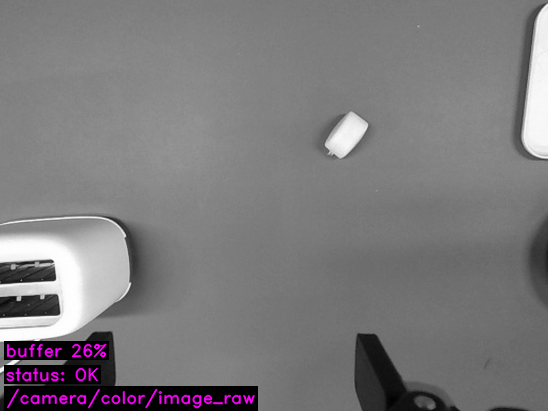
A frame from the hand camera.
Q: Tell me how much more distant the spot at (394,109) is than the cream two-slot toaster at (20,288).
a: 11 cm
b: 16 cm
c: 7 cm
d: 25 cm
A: a: 11 cm
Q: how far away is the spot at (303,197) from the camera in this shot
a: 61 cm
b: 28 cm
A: a: 61 cm
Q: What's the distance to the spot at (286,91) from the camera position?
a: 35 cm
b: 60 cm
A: b: 60 cm
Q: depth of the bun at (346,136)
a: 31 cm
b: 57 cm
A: b: 57 cm
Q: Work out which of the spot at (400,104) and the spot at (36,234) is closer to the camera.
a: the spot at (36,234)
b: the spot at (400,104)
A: a: the spot at (36,234)
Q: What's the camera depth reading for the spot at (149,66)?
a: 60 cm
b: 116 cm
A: a: 60 cm
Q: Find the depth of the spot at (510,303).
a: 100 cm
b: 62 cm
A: b: 62 cm
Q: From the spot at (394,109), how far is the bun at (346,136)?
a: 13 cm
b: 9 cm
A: b: 9 cm
